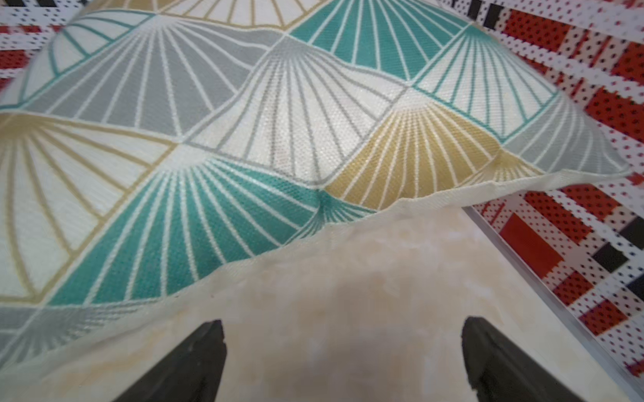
Between point 584,94 and point 46,338, the one closer to the camera is point 46,338.
Measured from the camera, the cushion near 248,126 is 0.13 m away.
The estimated depth of point 99,205 from the camera is 0.11 m.
